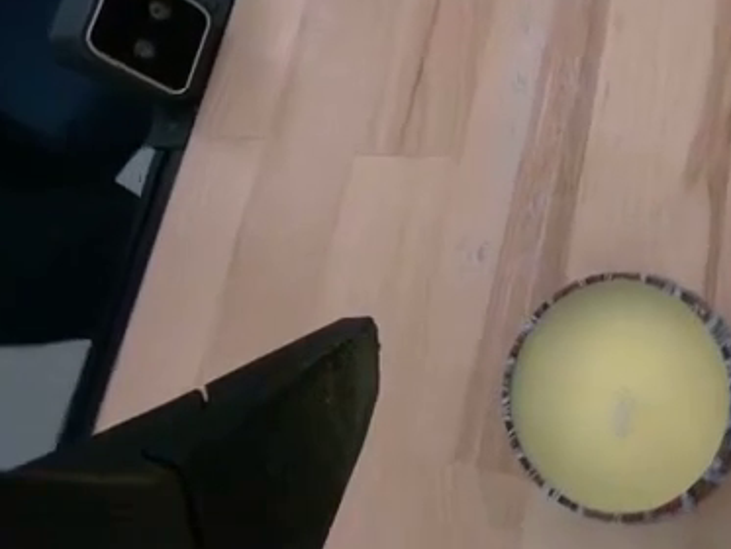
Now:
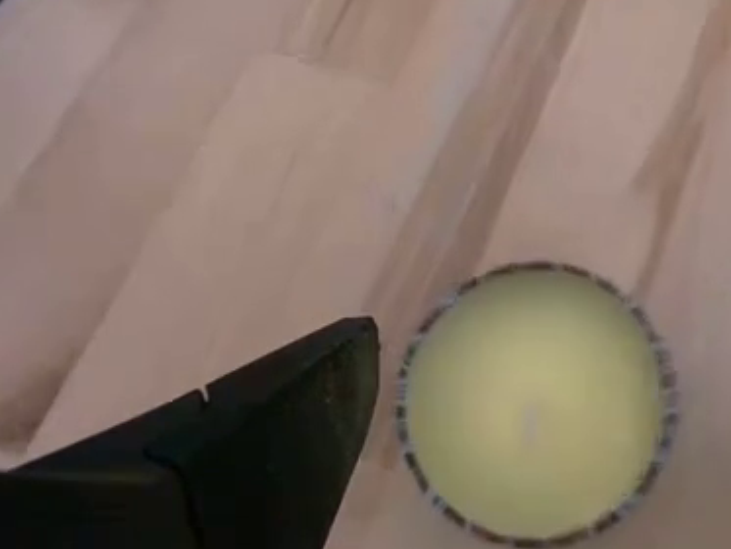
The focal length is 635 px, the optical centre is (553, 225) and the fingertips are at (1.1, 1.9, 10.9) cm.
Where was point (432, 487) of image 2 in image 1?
[546, 482]
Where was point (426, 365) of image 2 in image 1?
[523, 382]
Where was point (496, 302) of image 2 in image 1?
[569, 318]
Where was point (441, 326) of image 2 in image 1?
[529, 347]
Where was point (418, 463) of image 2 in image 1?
[532, 464]
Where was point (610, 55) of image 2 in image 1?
[636, 77]
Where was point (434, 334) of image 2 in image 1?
[524, 355]
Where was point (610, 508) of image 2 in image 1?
[702, 477]
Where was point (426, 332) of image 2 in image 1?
[517, 355]
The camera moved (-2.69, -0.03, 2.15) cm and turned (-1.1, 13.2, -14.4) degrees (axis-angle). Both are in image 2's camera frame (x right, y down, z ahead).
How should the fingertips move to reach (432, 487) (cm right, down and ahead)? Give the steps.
In image 1: (546, 482)
Lens distortion: small
Corrected for the turn = (546, 482) rotated by (1.1, -13.2, 14.4) degrees = (333, 449)
Shift in x = 333 - 432 = -99 px
Pixels from centre = 333 - 553 = -220 px
Depth = (focal length * move right - pixels from centre * move ahead) / shift = (635 * (-2.69) - (-220) * 2.15) / (-99) = (-1708.15 - (-473)) / (-99) = -1235.15 / (-99) = 12.5 cm
Right of the camera = (x - centre x) * depth / focal length = (432 - 553) * 12.5 / 635 = -2.4 cm
Down from the camera = (y - centre y) * depth / focal length = (487 - 225) * 12.5 / 635 = 5.2 cm
From the fingertips = (right, down, depth) - fingertips = (-2.4, 5.2, 12.5) - (1.1, 1.9, 10.9) = (-3.5, 3.3, 1.6) cm
If I closed now, would that point be between the fingertips? no
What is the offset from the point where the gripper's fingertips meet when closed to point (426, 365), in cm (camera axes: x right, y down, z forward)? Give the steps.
In image 1: (523, 382)
Lens distortion: small
Corrected for the turn = (523, 382) rotated by (1.1, -13.2, 14.4) degrees = (335, 344)
Shift in x = 335 - 426 = -91 px
Pixels from centre = 335 - 553 = -218 px
Depth = (focal length * move right - pixels from centre * move ahead) / shift = (635 * (-2.69) - (-218) * 2.15) / (-91) = (-1708.15 - (-468.7)) / (-91) = -1239.45 / (-91) = 13.6 cm
Right of the camera = (x - centre x) * depth / focal length = (426 - 553) * 13.6 / 635 = -2.7 cm
Down from the camera = (y - centre y) * depth / focal length = (365 - 225) * 13.6 / 635 = 3.0 cm
From the fingertips = (right, down, depth) - fingertips = (-2.7, 3.0, 13.6) - (1.1, 1.9, 10.9) = (-3.8, 1.1, 2.7) cm
If I closed now, would that point be between the fingertips? no
